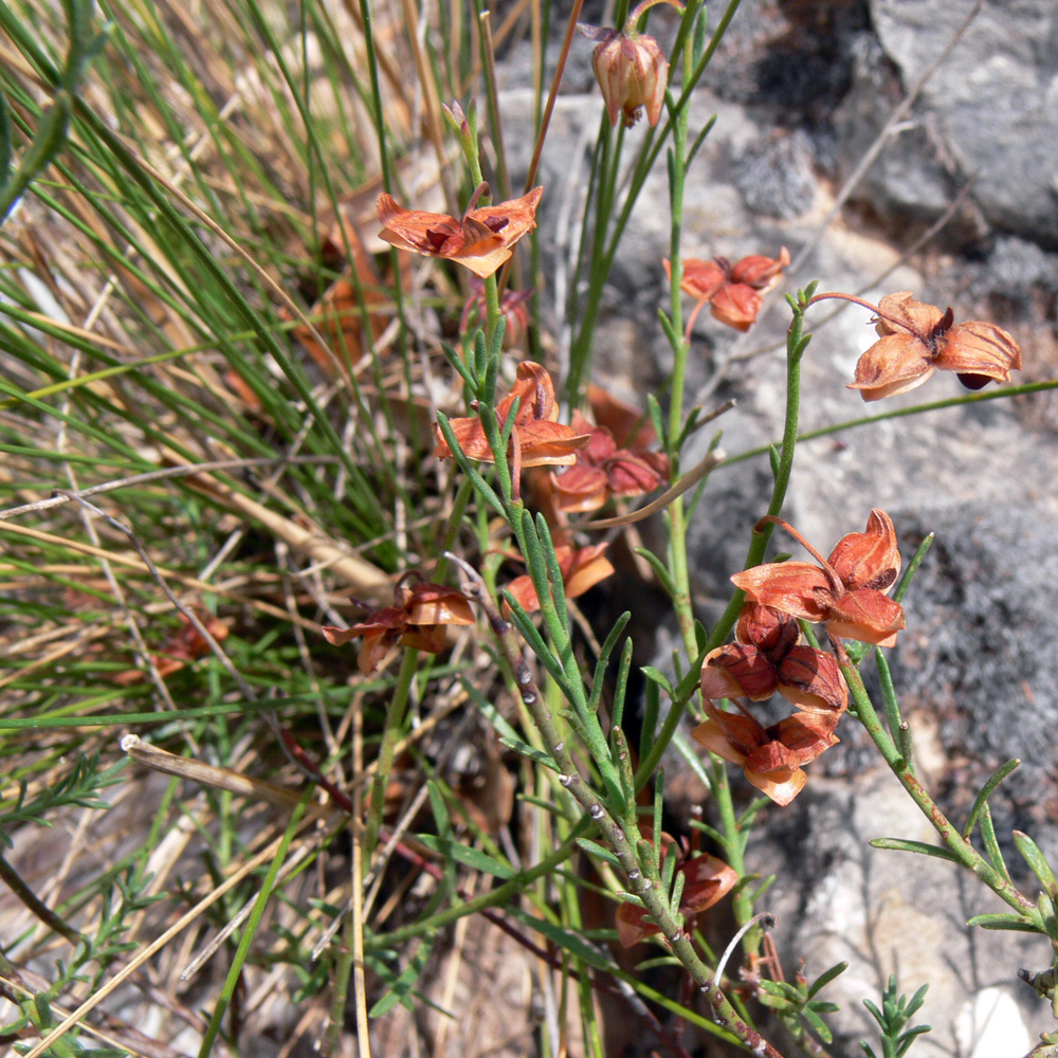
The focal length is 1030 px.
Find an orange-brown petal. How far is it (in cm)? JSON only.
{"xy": [787, 588], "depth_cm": 10.2}
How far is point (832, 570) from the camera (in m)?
0.104
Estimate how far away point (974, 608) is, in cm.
17.6
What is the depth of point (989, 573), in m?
0.179
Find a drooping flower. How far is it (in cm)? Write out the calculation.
Pixel: (931, 349)
Edges: (863, 353), (1020, 349)
Span in the image = sqrt((1020 - 863)**2 + (353 - 349)**2) = 157 px
Real span ~ 1.7 cm
Distance = focal length * real span / span in the image = 1030 * 1.7 / 157 = 11.2 cm
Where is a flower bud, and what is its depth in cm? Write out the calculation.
Pixel: (630, 73)
Edges: (610, 30), (652, 125)
Span in the image = sqrt((652 - 610)**2 + (125 - 30)**2) = 104 px
Real span ~ 1.2 cm
Distance = focal length * real span / span in the image = 1030 * 1.2 / 104 = 11.9 cm
